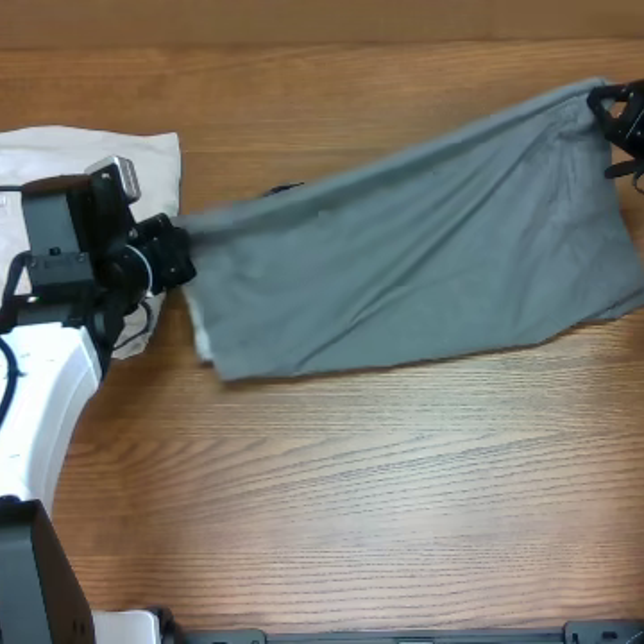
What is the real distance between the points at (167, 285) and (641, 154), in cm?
46.6
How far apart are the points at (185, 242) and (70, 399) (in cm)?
31.6
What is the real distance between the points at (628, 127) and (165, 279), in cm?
45.2
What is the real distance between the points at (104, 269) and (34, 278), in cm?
6.2
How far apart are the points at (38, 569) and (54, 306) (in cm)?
23.2
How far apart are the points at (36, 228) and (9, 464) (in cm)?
23.1
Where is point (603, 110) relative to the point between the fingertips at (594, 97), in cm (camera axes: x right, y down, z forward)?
0.3, 1.8, -2.1
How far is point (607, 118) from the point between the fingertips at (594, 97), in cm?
4.3
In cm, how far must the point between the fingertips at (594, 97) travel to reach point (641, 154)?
10.4
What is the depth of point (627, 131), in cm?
75.5
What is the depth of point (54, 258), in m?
0.64
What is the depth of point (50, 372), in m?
0.53
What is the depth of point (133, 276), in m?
0.71
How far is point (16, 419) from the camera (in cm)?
49.4
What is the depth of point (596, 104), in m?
0.84
